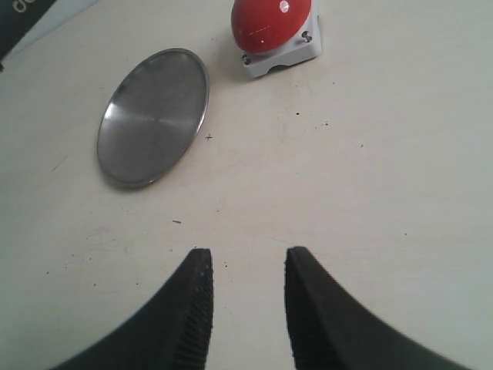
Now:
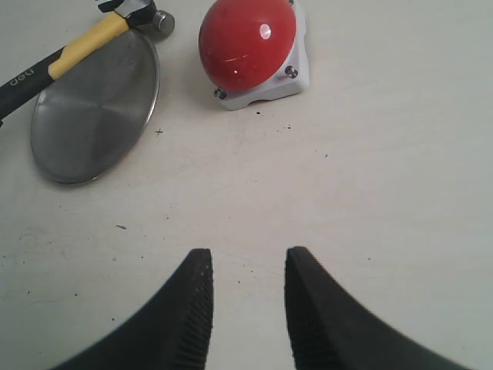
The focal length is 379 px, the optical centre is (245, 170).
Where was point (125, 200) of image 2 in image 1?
[179, 199]
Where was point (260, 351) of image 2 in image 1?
hidden
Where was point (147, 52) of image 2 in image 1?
[197, 70]
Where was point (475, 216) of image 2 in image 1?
out of view
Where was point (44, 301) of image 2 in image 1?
[108, 291]
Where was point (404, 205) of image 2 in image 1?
[437, 184]
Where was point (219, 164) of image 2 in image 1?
[263, 161]
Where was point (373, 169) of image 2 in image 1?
[406, 155]
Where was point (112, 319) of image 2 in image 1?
hidden
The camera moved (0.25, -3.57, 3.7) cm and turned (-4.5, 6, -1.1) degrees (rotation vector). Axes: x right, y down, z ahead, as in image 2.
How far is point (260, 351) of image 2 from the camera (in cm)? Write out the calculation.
In image 1: hidden, so can't triangulate
Depth by eye: about 29.4 cm
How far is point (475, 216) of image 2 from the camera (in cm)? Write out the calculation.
In image 1: out of view, so can't triangulate
Depth by eye: about 25.3 cm
